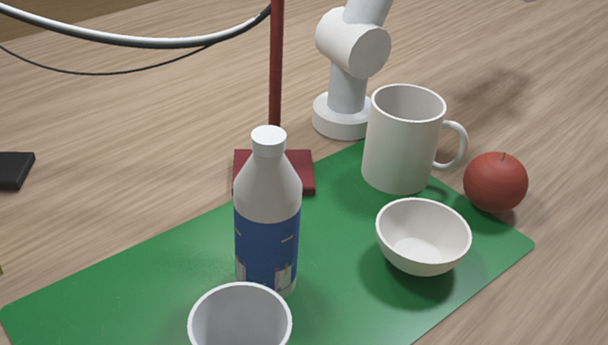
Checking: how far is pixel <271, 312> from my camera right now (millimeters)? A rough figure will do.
approximately 472 mm
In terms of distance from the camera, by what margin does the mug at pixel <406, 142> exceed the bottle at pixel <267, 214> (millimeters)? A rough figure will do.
approximately 173 mm
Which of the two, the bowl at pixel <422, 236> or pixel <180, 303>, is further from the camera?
the bowl at pixel <422, 236>
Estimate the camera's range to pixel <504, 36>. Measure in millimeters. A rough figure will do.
approximately 1146 mm
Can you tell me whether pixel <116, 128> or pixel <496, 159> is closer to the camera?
pixel <496, 159>
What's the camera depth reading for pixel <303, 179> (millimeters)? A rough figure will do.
approximately 715 mm
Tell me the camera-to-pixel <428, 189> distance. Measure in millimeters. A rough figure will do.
approximately 736 mm
